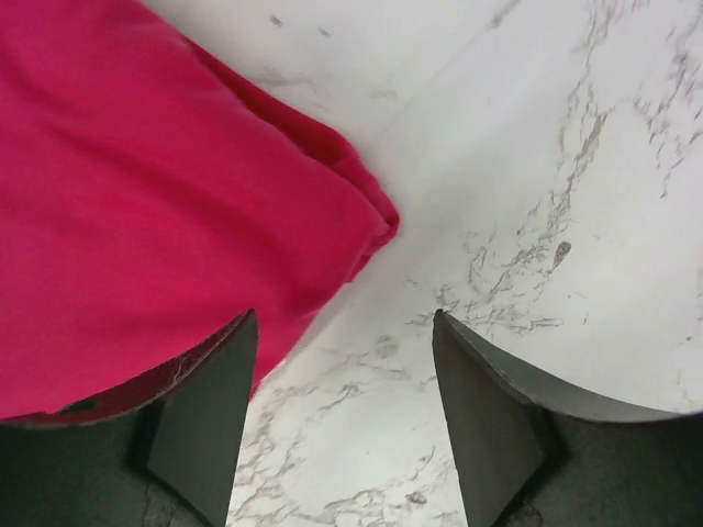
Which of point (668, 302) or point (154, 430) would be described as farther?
point (668, 302)

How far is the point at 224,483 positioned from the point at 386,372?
133 millimetres

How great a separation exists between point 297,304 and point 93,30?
0.130m

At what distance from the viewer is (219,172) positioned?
0.174 m

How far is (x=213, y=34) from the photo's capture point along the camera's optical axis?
199mm

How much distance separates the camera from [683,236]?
0.231 metres

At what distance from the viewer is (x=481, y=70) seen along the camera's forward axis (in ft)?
0.689

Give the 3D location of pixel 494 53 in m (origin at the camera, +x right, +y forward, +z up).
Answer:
(0.071, 0.209, 0.103)

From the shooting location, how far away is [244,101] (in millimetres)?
196

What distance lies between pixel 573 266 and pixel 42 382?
0.881ft

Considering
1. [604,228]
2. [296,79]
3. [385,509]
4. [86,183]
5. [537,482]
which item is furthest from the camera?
[385,509]

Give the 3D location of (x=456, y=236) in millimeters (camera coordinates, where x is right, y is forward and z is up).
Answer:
(56, 223, 14)

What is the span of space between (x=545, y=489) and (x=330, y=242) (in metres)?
0.136

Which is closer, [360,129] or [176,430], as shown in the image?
[176,430]

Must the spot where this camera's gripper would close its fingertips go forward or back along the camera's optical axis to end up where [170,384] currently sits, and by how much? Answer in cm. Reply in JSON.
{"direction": "back", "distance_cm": 6.2}

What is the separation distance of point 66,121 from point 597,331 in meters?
0.275

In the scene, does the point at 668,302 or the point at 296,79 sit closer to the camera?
the point at 296,79

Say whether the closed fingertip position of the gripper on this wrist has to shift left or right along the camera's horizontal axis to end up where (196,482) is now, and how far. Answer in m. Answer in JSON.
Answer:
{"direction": "left", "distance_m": 0.031}

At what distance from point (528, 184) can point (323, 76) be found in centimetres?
11.7

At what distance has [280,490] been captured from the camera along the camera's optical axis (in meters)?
0.242

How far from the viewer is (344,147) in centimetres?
20.1

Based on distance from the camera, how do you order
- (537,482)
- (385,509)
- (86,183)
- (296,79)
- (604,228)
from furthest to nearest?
(385,509) → (604,228) → (296,79) → (86,183) → (537,482)

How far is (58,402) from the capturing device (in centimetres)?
19.6

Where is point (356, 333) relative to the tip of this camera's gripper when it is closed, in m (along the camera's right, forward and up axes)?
(0.006, 0.080, -0.016)

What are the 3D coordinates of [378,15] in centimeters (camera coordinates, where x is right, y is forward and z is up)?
(1.4, 20.3, 11.8)

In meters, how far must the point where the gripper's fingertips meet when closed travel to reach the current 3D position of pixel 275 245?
0.056

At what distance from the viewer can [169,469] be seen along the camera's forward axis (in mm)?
78
